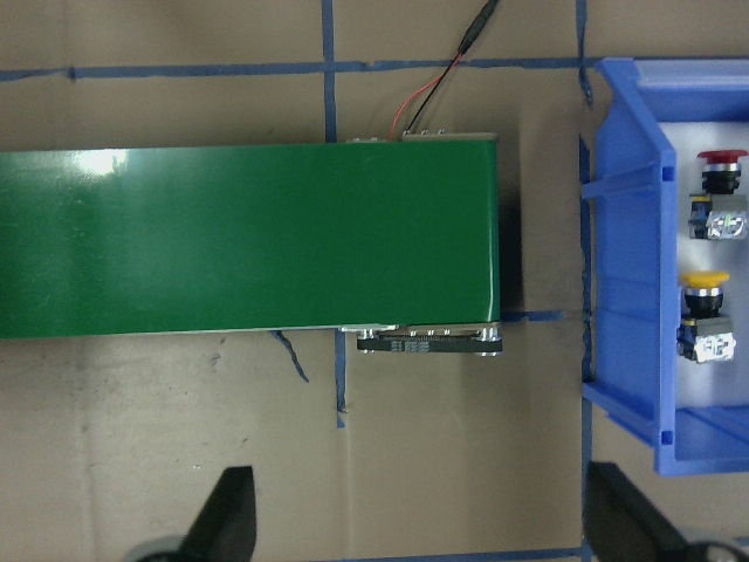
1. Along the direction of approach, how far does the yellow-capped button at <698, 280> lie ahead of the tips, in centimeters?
30.7 cm
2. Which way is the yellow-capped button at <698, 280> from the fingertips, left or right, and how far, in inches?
Right: 10.2 in
